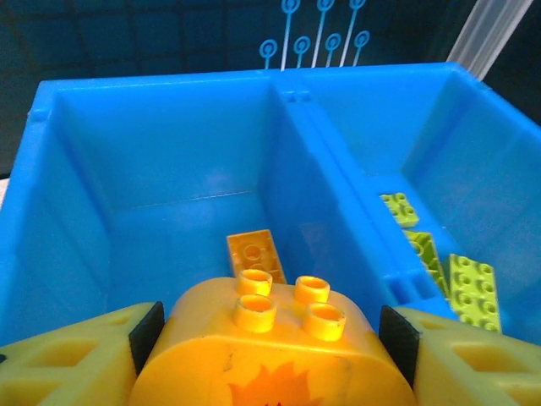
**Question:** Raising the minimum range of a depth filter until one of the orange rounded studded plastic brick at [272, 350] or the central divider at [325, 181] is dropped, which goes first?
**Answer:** the orange rounded studded plastic brick

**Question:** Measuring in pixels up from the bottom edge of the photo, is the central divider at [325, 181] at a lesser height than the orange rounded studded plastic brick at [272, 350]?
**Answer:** no

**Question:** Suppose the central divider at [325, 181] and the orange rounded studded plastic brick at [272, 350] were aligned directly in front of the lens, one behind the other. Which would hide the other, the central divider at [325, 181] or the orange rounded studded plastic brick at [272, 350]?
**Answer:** the orange rounded studded plastic brick

